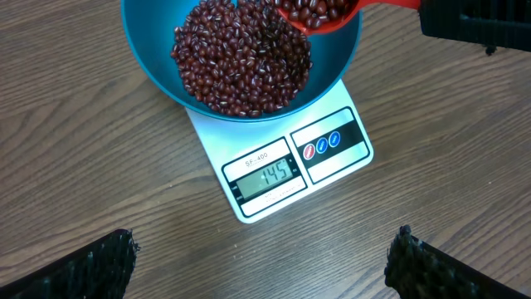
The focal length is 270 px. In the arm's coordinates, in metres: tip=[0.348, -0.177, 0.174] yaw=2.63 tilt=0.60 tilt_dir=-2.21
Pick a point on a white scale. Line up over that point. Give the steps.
White scale: at (277, 158)
Spot straight below the gripper: (250, 209)
Gap right in the image ~ 0.025 m
Gap up in the image ~ 0.049 m
Image right, in the arm's axes = (cos(yaw), sin(yaw)) = (cos(2.63), sin(2.63)) = (-0.872, 0.490)
Image up, in the arm's axes = (-sin(yaw), cos(yaw)) = (-0.490, -0.872)
Move = gap right * image right + gap up * image up = 0.025 * (-0.872, 0.490) + 0.049 * (-0.490, -0.872) = (-0.046, -0.030) m
Goal = tip + move = (0.348, -0.177) + (-0.046, -0.030) = (0.302, -0.207) m
Distance to move = sqrt((-0.046)**2 + (-0.030)**2) = 0.055 m
Lined up already (within 0.02 m)? 0.055 >= 0.02, so no
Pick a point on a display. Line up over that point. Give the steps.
Display: at (266, 178)
Spot straight below the gripper: (250, 209)
Gap right in the image ~ 0.016 m
Gap up in the image ~ 0.029 m
Image right, in the arm's axes = (cos(yaw), sin(yaw)) = (cos(2.63), sin(2.63)) = (-0.872, 0.490)
Image up, in the arm's axes = (-sin(yaw), cos(yaw)) = (-0.490, -0.872)
Move = gap right * image right + gap up * image up = 0.016 * (-0.872, 0.490) + 0.029 * (-0.490, -0.872) = (-0.028, -0.017) m
Goal = tip + move = (0.348, -0.177) + (-0.028, -0.017) = (0.320, -0.194) m
Distance to move = sqrt((-0.028)**2 + (-0.017)**2) = 0.033 m
Lined up already (within 0.02 m)? 0.033 >= 0.02, so no
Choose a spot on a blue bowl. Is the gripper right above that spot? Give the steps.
Blue bowl: at (152, 17)
Spot straight below the gripper: (250, 209)
Gap right in the image ~ -0.082 m
Gap up in the image ~ 0.152 m
Image right, in the arm's axes = (cos(yaw), sin(yaw)) = (cos(2.63), sin(2.63)) = (-0.872, 0.490)
Image up, in the arm's axes = (-sin(yaw), cos(yaw)) = (-0.490, -0.872)
Move = gap right * image right + gap up * image up = -0.082 * (-0.872, 0.490) + 0.152 * (-0.490, -0.872) = (-0.003, -0.173) m
Goal = tip + move = (0.348, -0.177) + (-0.003, -0.173) = (0.345, -0.350) m
Distance to move = sqrt((-0.003)**2 + (-0.173)**2) = 0.173 m
Lined up (within 0.02 m)? 0.173 >= 0.02, so no
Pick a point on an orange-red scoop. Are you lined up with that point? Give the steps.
Orange-red scoop: at (330, 26)
Spot straight below the gripper: (250, 209)
Gap right in the image ~ 0.039 m
Gap up in the image ~ 0.109 m
Image right, in the arm's axes = (cos(yaw), sin(yaw)) = (cos(2.63), sin(2.63)) = (-0.872, 0.490)
Image up, in the arm's axes = (-sin(yaw), cos(yaw)) = (-0.490, -0.872)
Move = gap right * image right + gap up * image up = 0.039 * (-0.872, 0.490) + 0.109 * (-0.490, -0.872) = (-0.087, -0.076) m
Goal = tip + move = (0.348, -0.177) + (-0.087, -0.076) = (0.261, -0.253) m
Distance to move = sqrt((-0.087)**2 + (-0.076)**2) = 0.116 m
Lined up (within 0.02 m)? 0.116 >= 0.02, so no
